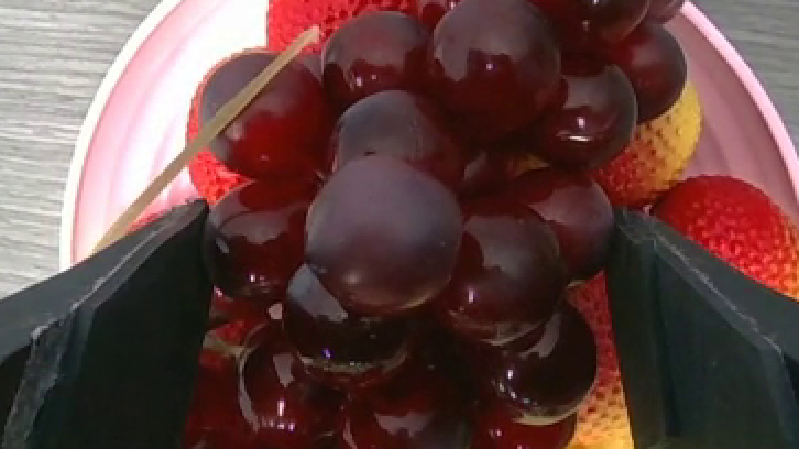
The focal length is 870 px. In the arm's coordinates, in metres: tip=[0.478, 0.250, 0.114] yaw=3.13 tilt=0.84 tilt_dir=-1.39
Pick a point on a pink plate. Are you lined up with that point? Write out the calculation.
Pink plate: pixel (210, 18)
Spot straight below the gripper: (414, 237)
Error right in the picture ≈ -0.072 m
Error up in the picture ≈ 0.044 m
Picture right, in the arm's axes = (cos(yaw), sin(yaw)) = (cos(3.13), sin(3.13)) = (-1.000, 0.012)
Picture up, in the arm's axes = (-sin(yaw), cos(yaw)) = (-0.012, -1.000)
Move = error right · picture right + error up · picture up = -0.072 · (-1.000, 0.012) + 0.044 · (-0.012, -1.000) = (0.071, -0.045) m
Goal = tip + move = (0.478, 0.250) + (0.071, -0.045) = (0.549, 0.205) m
Length of the move = √(0.071² + (-0.045)²) = 0.084 m
Lined up (within 0.02 m)? 0.084 ≥ 0.02, so no
